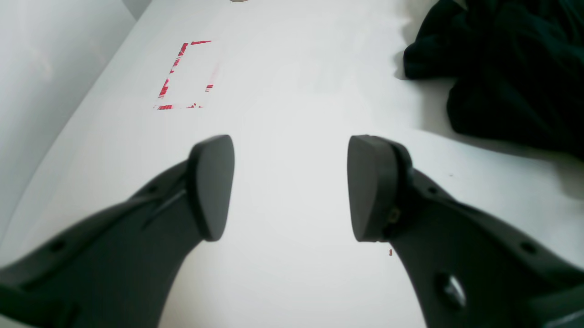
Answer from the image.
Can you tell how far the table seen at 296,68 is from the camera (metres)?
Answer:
0.333 m
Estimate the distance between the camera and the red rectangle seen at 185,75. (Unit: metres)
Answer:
0.381 m
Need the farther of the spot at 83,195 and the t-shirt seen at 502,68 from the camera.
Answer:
the spot at 83,195
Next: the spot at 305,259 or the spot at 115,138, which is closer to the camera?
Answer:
the spot at 305,259
